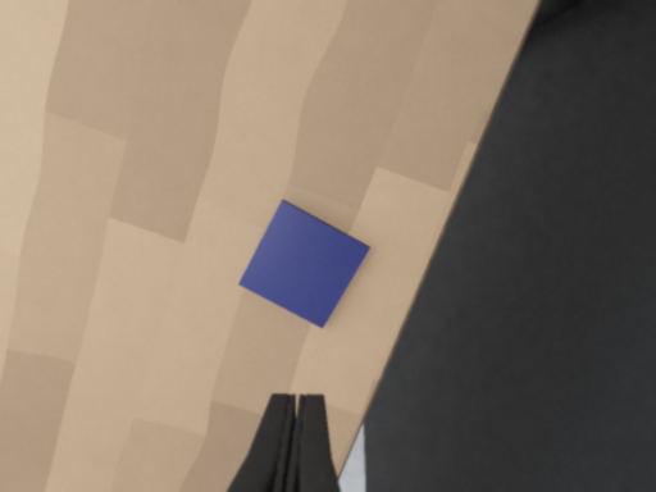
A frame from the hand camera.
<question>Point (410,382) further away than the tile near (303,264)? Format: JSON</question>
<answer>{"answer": true}</answer>
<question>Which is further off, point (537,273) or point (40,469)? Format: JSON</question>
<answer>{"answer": "point (537,273)"}</answer>
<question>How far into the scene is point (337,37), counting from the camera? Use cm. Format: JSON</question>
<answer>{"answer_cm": 22.2}</answer>
